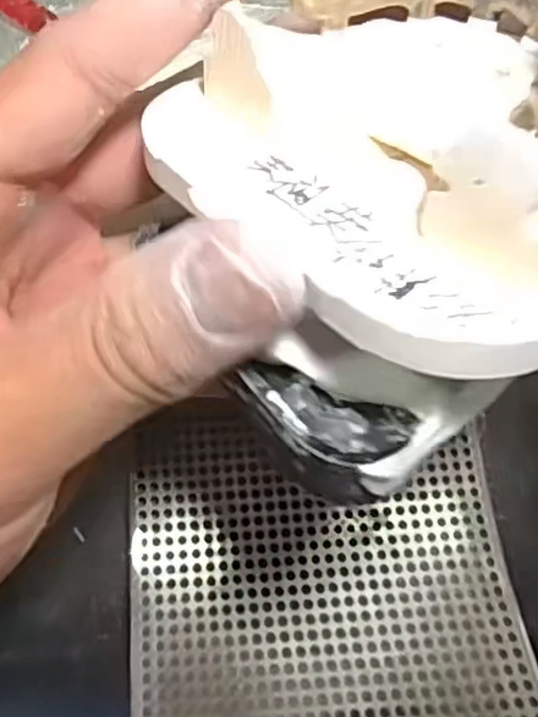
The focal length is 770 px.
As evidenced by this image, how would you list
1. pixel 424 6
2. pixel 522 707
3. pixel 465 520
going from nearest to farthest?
pixel 424 6, pixel 522 707, pixel 465 520

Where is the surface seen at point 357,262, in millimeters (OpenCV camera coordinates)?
(12, -14, 110)

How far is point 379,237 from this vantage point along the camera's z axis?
114 mm

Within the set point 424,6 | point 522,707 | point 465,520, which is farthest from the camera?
point 465,520

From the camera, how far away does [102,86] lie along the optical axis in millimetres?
125

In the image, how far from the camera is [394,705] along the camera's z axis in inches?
8.15

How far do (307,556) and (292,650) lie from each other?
23 mm

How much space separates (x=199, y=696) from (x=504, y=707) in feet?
0.234

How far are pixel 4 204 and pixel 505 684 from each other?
16.4 centimetres

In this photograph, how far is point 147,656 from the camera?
0.211 metres

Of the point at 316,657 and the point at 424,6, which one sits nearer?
the point at 424,6

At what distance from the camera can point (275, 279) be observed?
0.106 m

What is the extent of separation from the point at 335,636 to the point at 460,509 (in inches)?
1.88

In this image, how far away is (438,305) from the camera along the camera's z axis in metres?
0.105

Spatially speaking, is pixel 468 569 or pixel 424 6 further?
pixel 468 569

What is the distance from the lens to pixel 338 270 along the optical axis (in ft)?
0.357

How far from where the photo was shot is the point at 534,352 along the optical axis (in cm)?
10.4

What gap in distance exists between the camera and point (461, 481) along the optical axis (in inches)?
9.08

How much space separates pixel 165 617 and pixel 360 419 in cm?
11.3

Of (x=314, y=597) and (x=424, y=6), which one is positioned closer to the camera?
(x=424, y=6)

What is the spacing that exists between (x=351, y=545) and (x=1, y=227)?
133 mm

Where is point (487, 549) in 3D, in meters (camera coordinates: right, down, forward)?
(0.056, 0.047, 0.226)

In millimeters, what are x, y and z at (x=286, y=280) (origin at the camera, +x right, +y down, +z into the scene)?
(2, -11, 106)
